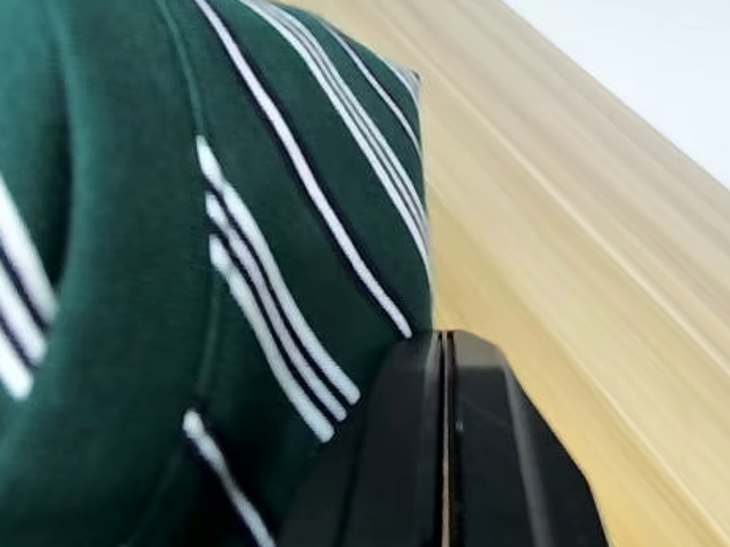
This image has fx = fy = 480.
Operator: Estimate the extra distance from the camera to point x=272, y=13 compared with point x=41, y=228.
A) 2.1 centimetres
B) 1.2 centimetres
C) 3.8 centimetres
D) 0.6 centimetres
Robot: C)
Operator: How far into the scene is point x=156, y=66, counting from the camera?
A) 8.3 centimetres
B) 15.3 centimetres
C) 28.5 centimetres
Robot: A)
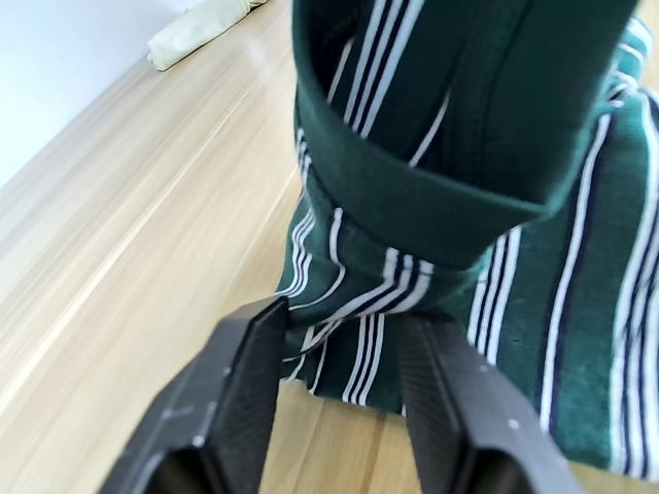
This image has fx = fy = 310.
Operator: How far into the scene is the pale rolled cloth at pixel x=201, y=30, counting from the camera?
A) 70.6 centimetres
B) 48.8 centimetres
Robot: B)
